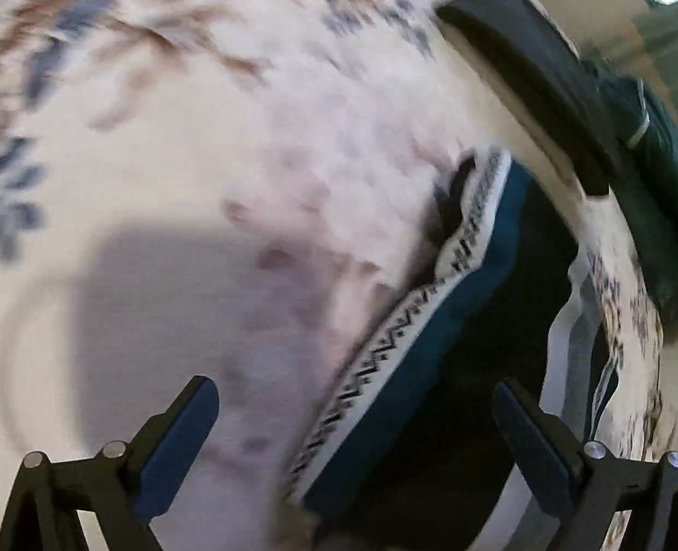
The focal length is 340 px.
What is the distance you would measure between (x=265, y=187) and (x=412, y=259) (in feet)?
0.234

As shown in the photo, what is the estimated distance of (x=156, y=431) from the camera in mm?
67

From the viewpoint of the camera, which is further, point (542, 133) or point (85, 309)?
point (542, 133)

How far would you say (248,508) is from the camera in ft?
0.304

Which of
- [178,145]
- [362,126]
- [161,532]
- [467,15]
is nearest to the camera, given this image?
[161,532]

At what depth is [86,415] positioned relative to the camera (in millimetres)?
75

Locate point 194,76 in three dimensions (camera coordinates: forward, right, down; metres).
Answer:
(0.114, -0.061, -0.083)

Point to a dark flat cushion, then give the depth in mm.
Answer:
[531, 73], 255 mm

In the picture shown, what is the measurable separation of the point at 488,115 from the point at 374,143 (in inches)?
5.42

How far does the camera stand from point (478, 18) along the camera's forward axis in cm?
23.6

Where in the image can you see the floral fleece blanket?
(186, 155)

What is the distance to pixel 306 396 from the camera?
0.112 metres

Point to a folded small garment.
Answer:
(438,363)

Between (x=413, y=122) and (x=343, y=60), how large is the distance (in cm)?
5.3

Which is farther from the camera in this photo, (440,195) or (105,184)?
(440,195)

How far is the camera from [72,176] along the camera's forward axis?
0.085 meters

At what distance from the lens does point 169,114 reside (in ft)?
0.351

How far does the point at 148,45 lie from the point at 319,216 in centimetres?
11.3

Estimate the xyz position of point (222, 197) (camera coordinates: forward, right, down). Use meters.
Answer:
(0.113, -0.041, -0.027)

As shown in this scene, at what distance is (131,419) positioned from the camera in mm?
82
